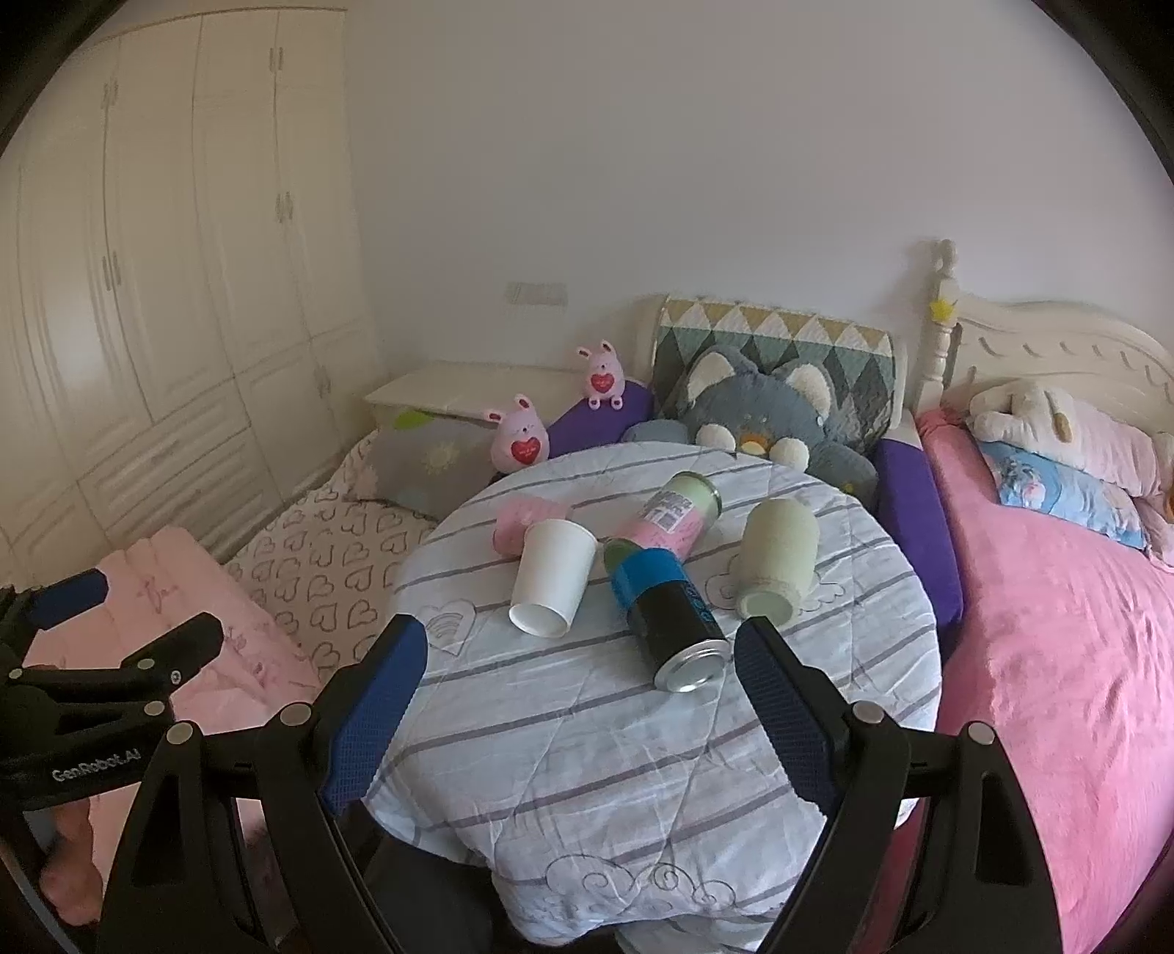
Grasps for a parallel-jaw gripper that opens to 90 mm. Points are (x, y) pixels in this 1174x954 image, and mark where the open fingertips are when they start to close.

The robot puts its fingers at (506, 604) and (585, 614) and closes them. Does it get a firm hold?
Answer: Yes

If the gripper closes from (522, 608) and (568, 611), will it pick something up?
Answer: No

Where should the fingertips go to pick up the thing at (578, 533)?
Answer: [[508, 575], [599, 585]]

